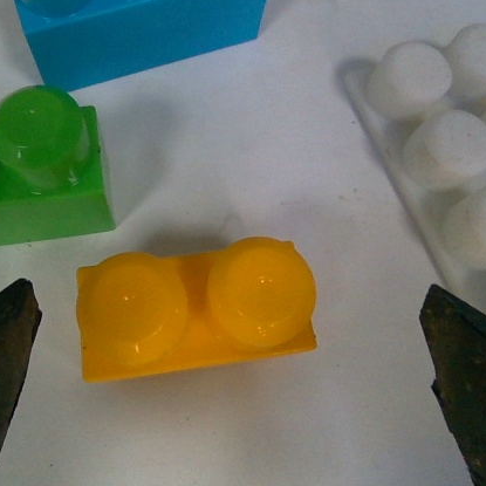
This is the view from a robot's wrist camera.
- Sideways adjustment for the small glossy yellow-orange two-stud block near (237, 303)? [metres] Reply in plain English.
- About 0.003 m to the right, I think.
